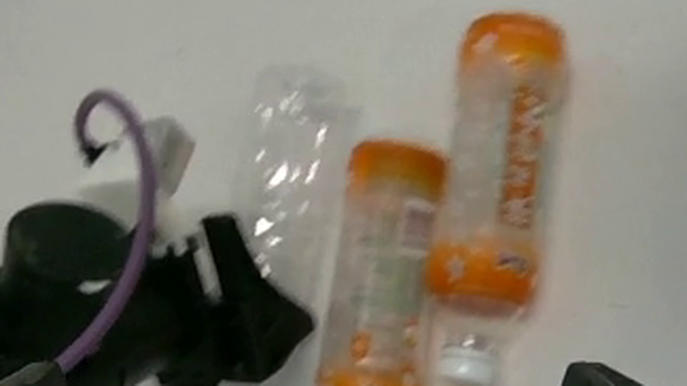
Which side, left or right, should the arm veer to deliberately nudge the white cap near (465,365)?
Right
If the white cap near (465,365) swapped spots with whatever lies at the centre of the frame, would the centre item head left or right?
Right
